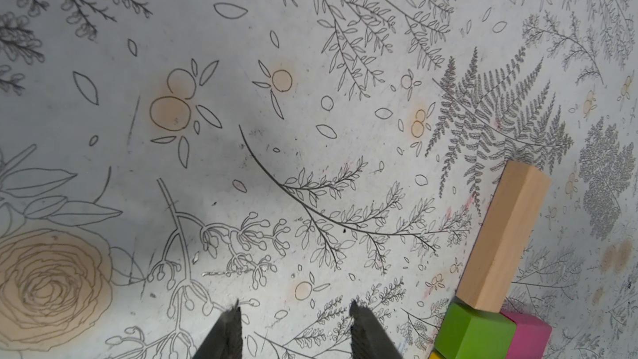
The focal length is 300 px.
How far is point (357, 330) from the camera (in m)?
0.087
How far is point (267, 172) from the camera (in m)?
0.118
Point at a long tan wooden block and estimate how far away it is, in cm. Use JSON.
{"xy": [524, 184], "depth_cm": 17.8}
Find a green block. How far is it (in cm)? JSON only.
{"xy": [474, 339], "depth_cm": 18.5}
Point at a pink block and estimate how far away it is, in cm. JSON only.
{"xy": [532, 332], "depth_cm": 22.2}
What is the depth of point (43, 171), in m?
0.087
